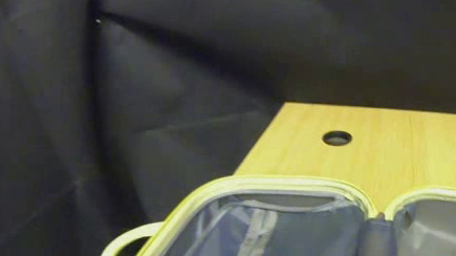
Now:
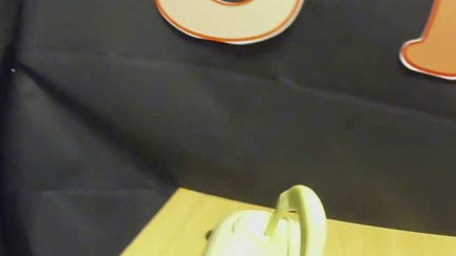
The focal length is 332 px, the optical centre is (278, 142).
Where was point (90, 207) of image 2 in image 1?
[198, 139]
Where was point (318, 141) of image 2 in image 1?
[422, 28]
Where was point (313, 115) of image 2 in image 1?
[413, 2]
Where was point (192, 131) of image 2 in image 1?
[295, 39]
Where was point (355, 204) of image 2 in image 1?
out of view
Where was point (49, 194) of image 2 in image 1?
[154, 133]
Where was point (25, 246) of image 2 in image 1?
[132, 192]
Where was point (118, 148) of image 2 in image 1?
[221, 73]
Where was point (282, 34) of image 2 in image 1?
out of view
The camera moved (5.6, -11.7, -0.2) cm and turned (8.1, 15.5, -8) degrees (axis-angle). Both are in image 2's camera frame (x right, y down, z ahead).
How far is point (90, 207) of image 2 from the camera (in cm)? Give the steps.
Same point in image 1: (198, 139)
Lens distortion: too large to triangulate
Depth by eye ≈ 68.0 cm
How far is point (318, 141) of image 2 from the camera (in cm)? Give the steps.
Same point in image 1: (422, 28)
Lens distortion: too large to triangulate
Depth by eye ≈ 59.0 cm
